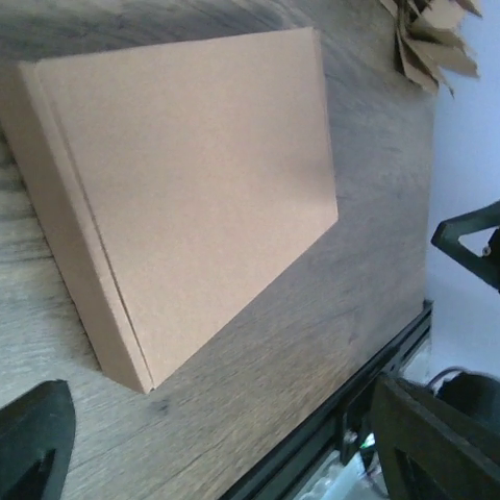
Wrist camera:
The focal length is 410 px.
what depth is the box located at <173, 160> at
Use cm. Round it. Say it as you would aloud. seventeen centimetres
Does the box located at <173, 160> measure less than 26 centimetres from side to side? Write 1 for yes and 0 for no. 1
